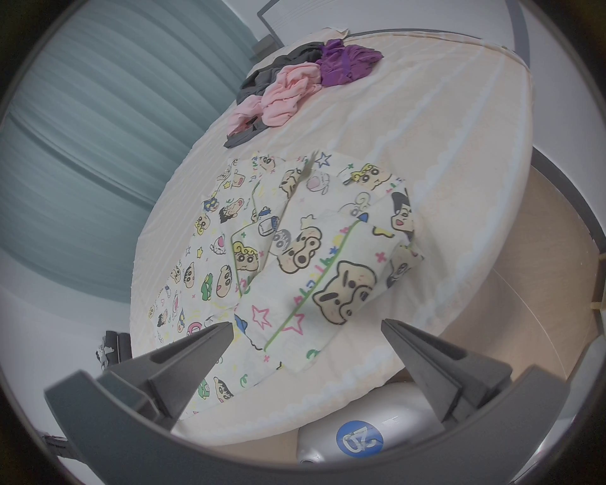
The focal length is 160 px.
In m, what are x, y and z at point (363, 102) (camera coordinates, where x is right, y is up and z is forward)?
(0.106, 0.245, 0.220)

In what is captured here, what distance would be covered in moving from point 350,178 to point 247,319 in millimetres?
192

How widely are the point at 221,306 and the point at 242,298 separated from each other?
7.8cm

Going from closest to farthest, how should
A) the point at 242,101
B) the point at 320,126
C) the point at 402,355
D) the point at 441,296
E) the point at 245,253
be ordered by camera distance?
the point at 402,355 < the point at 441,296 < the point at 245,253 < the point at 320,126 < the point at 242,101

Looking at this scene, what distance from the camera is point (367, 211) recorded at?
5.70 inches

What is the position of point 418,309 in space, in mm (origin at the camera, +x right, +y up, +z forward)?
(98, -56, 114)

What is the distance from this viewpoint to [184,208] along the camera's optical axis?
0.477 metres

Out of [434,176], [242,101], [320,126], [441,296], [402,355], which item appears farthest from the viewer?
[242,101]

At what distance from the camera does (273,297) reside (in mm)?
144

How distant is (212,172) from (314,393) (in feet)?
1.863

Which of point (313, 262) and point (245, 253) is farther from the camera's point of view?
point (245, 253)

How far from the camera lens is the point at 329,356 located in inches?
5.12

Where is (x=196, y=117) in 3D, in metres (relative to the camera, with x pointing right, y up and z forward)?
(-0.884, 1.042, 0.998)

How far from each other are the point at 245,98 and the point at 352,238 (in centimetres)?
50.6

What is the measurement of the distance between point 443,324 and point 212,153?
0.769 m

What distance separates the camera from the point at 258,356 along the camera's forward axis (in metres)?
0.156

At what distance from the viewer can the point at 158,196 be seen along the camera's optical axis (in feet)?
3.860

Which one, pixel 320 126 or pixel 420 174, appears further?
pixel 320 126

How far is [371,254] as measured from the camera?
0.113 metres

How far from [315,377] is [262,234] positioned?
17.3 centimetres

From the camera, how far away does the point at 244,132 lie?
397 mm

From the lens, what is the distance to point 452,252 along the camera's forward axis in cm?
11.2
